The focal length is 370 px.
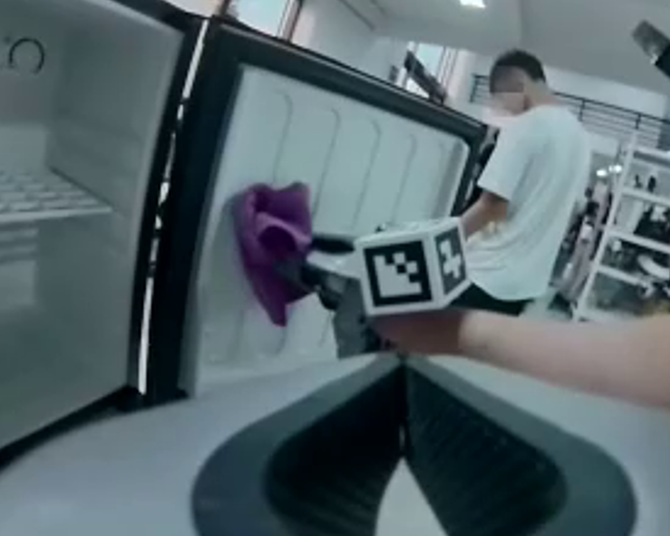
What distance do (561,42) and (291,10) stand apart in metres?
2.820

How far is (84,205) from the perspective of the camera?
341 mm

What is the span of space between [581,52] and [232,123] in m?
4.143

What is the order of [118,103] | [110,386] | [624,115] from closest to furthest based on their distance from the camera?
1. [118,103]
2. [110,386]
3. [624,115]

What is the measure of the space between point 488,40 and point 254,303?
4.020m

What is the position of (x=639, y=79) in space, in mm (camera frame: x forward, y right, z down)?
(2561, 3030, -1752)

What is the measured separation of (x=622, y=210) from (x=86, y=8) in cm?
383.6

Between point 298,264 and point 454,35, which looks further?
point 454,35

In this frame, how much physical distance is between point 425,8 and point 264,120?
3962 millimetres

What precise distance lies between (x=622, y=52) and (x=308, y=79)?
3931 millimetres

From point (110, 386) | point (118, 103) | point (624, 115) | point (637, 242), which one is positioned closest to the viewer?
point (118, 103)

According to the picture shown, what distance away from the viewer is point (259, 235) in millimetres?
351

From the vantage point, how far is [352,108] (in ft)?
1.252

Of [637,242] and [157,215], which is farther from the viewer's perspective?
[637,242]

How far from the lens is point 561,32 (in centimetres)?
259.4

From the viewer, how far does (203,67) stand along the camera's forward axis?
0.970 feet

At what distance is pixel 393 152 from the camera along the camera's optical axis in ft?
1.401

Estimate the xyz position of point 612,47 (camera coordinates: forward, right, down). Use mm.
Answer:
(2449, 2635, -1997)

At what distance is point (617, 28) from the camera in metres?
2.107

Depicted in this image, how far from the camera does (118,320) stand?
401 mm

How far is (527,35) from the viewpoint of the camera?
2.939 meters

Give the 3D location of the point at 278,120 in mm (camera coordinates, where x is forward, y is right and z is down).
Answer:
(352, -60, -146)

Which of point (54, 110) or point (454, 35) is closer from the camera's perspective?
point (54, 110)
